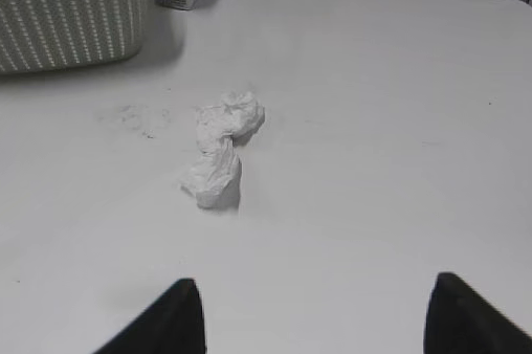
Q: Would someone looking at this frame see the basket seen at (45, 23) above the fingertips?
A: Yes
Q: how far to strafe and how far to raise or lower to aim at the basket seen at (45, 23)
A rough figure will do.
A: Left: 23 cm, up: 4 cm
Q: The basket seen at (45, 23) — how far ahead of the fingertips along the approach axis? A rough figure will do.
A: 38 cm
